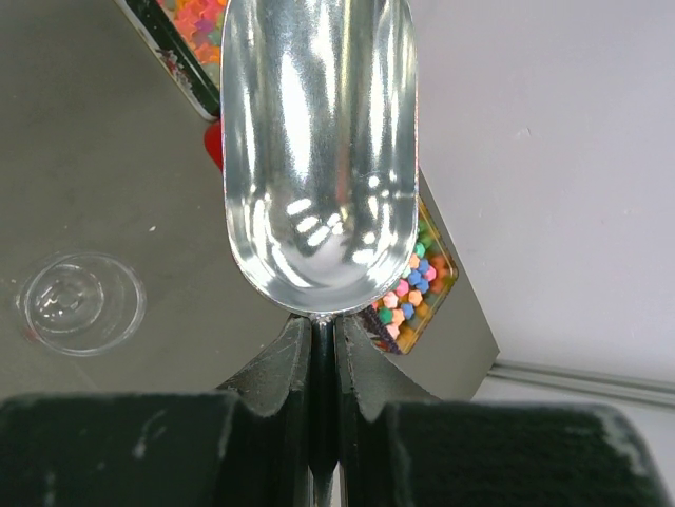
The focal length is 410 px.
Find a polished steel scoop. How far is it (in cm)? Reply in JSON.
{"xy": [320, 79], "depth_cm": 11.7}
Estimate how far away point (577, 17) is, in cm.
42.6
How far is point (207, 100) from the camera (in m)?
0.408
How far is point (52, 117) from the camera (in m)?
0.344
